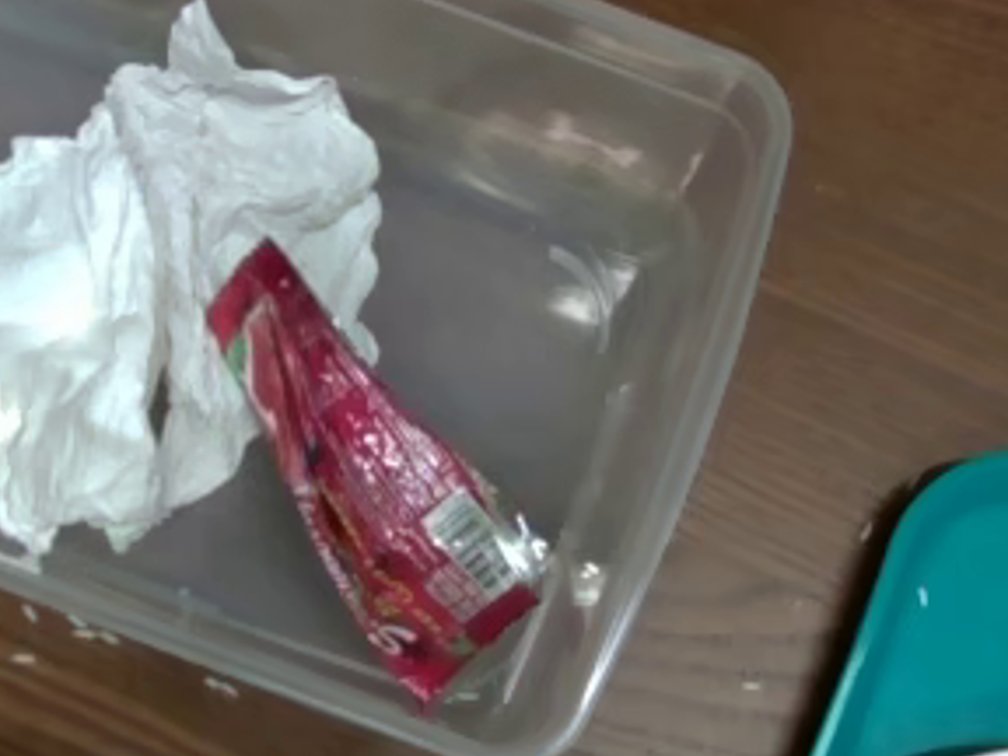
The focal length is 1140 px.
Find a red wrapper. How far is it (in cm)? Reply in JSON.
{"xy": [418, 540], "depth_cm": 34.4}
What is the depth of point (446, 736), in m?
0.332
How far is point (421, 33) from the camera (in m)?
0.318
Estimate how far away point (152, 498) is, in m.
0.343
